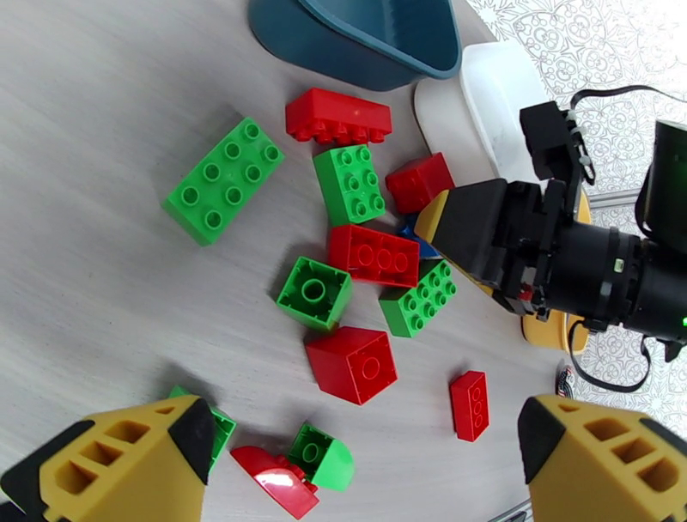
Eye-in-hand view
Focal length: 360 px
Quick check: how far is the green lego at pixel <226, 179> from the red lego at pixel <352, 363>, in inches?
Close to 4.6 inches.
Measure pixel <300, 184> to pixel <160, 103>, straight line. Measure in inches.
Best guess: 4.0 inches.
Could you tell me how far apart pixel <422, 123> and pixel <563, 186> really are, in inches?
Close to 6.0 inches.
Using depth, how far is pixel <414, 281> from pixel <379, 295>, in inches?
Estimated: 1.1 inches.
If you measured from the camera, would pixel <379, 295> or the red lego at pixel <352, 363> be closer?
It looks like the red lego at pixel <352, 363> is nearer.
